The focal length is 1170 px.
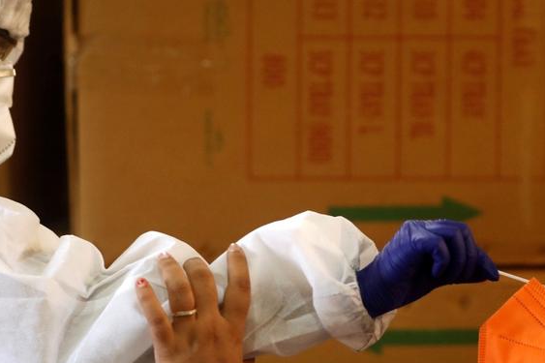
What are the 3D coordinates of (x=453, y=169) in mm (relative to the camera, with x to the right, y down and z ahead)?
(266, -16, 1736)

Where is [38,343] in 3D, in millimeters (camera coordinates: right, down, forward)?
(-206, 142, 1017)

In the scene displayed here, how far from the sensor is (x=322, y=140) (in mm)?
1726

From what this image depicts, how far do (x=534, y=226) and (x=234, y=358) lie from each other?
0.83m

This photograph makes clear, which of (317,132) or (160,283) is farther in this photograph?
(317,132)

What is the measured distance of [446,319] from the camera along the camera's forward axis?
5.73 ft

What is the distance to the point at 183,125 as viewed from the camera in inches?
67.9

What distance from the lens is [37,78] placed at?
1.93 m

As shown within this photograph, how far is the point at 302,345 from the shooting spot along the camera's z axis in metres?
1.11

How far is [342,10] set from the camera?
1.72 metres

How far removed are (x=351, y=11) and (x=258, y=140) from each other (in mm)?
229

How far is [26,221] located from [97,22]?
650 millimetres

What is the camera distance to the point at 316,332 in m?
1.09

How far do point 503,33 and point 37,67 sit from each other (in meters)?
0.75

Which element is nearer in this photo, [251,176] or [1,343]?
[1,343]

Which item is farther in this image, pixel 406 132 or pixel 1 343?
pixel 406 132

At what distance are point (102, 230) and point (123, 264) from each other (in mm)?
626

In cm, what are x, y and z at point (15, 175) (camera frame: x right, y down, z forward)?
(-41, -1, 188)

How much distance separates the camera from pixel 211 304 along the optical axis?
1.04 metres

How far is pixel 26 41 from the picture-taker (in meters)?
1.91

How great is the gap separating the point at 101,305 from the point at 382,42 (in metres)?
0.79
